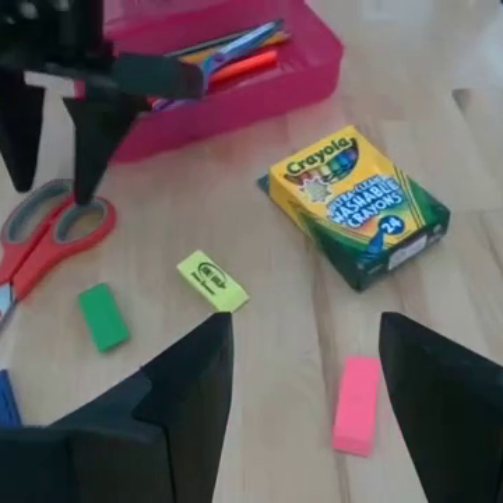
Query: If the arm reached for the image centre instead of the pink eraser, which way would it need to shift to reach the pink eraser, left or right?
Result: Right
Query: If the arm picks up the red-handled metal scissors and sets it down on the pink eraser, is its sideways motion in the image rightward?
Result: Yes
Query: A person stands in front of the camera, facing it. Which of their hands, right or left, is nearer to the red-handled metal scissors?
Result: Right
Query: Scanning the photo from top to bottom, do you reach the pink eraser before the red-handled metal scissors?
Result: No
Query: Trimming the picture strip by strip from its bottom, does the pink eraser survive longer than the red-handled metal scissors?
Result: No
